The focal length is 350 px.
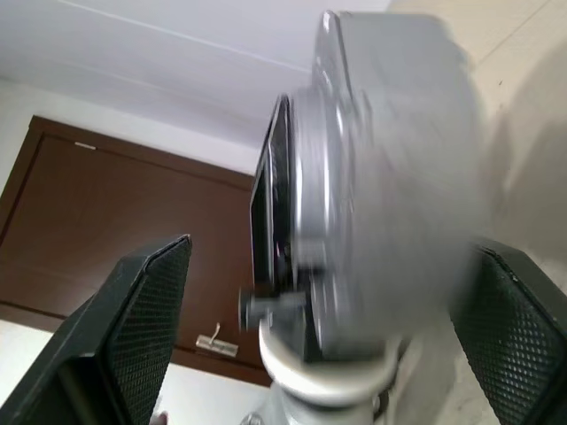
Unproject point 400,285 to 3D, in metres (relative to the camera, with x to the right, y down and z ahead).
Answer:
(0.026, 0.016, 0.074)

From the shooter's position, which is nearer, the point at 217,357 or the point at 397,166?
the point at 397,166

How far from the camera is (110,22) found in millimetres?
892

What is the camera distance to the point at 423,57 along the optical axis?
0.079 m

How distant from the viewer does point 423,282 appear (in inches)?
2.97

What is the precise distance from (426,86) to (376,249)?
36 millimetres

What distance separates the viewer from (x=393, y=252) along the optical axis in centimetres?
7.1

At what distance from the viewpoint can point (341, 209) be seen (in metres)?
0.068

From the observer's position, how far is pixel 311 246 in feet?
0.251

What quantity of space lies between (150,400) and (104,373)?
0.064ft

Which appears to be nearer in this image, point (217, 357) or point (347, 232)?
point (347, 232)

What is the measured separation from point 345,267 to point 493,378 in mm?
41

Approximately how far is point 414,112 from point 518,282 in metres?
0.040

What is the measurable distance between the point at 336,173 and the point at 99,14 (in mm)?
1065

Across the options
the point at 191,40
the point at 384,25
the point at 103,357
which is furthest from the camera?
the point at 191,40

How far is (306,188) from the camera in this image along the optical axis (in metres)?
0.075

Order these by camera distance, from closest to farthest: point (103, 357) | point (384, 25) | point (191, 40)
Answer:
1. point (103, 357)
2. point (384, 25)
3. point (191, 40)

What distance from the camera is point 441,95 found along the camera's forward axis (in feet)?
0.240

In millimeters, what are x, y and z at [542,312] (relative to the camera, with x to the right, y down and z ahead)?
(48, 18, 62)

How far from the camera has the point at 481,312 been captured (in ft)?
0.252

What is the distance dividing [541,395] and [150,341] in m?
0.075

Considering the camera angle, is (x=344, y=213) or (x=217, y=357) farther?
(x=217, y=357)

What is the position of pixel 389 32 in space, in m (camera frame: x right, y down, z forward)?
(0.026, -0.043, 0.083)
